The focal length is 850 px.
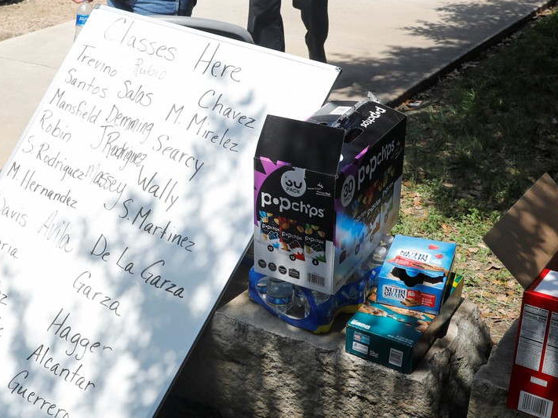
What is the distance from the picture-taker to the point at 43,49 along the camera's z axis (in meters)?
6.75

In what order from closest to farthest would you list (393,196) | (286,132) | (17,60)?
(286,132), (393,196), (17,60)

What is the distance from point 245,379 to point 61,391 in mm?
579

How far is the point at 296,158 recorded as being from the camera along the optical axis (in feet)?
7.52

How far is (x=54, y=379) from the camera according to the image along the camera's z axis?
2666mm

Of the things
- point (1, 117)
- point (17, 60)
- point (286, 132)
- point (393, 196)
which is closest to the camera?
point (286, 132)

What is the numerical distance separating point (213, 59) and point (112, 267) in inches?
30.7

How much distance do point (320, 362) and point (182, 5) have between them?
1943 mm

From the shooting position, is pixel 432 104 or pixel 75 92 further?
pixel 432 104

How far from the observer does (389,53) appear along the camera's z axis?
22.1 feet

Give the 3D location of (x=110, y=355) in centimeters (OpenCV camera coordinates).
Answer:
(-52, 45, 262)

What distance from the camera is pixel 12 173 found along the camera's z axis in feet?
9.92

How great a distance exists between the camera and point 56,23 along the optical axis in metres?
7.70

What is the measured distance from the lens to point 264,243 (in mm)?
2471

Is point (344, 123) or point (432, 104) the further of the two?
point (432, 104)

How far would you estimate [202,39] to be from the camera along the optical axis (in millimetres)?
2913

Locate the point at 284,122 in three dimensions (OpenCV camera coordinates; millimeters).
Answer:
(14, -236, 2317)

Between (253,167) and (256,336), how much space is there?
20.4 inches

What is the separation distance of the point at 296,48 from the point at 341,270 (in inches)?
181

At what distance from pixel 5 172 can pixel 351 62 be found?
12.8 ft

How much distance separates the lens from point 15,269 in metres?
2.87

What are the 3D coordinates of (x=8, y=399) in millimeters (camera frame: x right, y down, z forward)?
(-868, 611, 2704)
